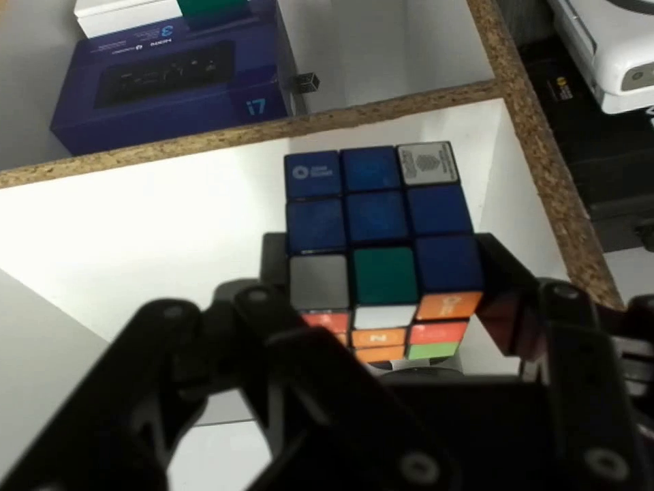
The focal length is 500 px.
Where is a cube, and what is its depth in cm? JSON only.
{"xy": [381, 214], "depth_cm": 16.1}
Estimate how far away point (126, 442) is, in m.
0.079
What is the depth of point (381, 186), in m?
0.167
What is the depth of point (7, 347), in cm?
32.2
